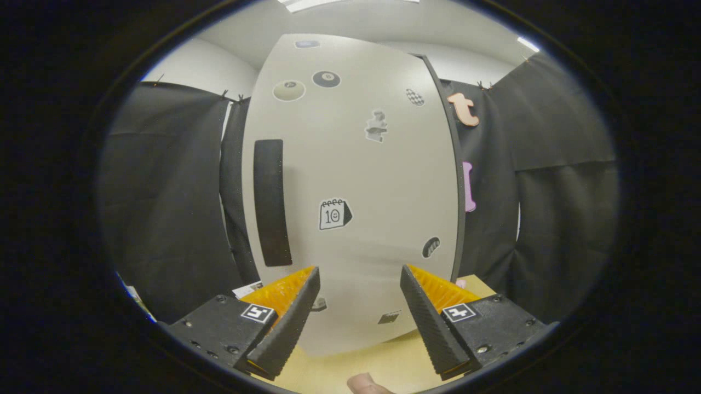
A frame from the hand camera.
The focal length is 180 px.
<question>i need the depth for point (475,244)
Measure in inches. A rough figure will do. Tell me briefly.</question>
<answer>Close to 33 inches.</answer>
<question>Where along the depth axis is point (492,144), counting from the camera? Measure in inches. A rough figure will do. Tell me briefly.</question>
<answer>I'd say 30 inches.</answer>
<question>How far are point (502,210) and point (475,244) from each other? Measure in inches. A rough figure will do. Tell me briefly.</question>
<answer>Close to 12 inches.</answer>
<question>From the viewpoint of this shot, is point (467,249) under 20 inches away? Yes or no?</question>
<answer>no</answer>
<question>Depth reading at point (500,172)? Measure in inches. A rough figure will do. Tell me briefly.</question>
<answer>It's roughly 30 inches from the lens.</answer>
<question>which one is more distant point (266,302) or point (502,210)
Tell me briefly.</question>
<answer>Point (502,210) is more distant.</answer>
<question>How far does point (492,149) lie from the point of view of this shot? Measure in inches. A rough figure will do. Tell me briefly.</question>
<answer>Point (492,149) sits about 31 inches away.</answer>
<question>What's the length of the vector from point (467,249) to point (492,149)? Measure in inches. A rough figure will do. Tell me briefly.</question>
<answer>Roughly 28 inches.</answer>
